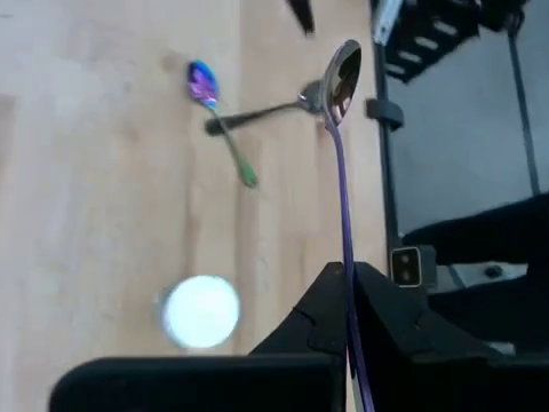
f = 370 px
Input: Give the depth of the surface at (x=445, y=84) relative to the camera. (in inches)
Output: 70.7
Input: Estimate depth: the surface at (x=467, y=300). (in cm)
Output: 100.5
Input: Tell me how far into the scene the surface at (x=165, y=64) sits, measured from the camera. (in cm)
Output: 38.0
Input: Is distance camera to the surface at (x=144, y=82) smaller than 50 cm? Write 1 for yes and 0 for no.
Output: 1
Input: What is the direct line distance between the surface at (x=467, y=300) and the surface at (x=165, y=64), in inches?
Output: 39.2
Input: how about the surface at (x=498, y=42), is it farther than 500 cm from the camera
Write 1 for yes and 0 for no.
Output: 0
